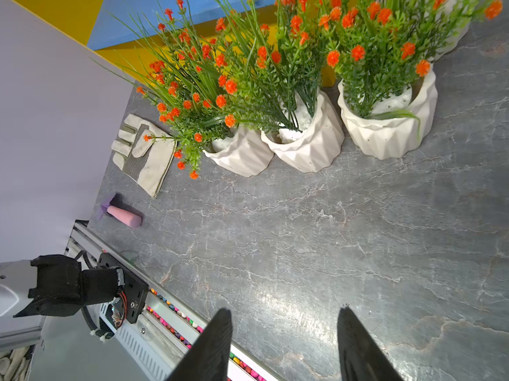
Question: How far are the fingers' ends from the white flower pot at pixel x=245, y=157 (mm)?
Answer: That's about 241 millimeters.

